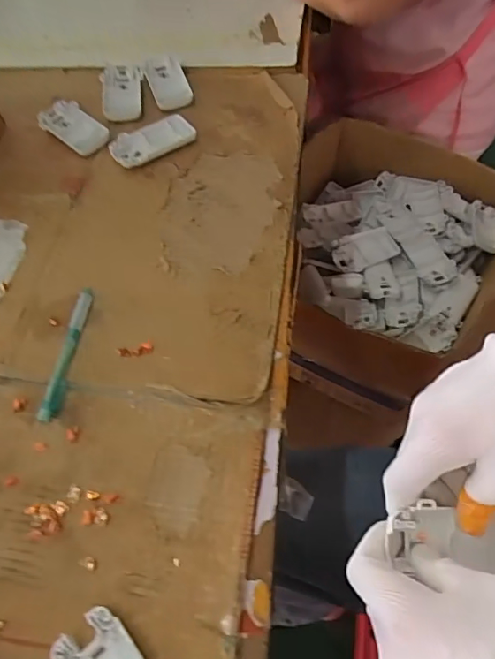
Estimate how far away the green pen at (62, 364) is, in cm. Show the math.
Edges: (90, 290), (45, 422)
Actual size across the line of sight ~ 12.3 cm
Size in the image = sqrt((90 - 45)**2 + (422 - 290)**2) = 139 px
Focal length ~ 490 px
Depth = focal length * actual size / size in the image = 490 * 12.3 / 139 = 43.4 cm
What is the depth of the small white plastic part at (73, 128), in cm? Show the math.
Edges: (49, 107), (99, 149)
Actual size across the line of sight ~ 7.9 cm
Size in the image = sqrt((99 - 49)**2 + (149 - 107)**2) = 65 px
Depth = focal length * actual size / size in the image = 490 * 7.9 / 65 = 59.6 cm
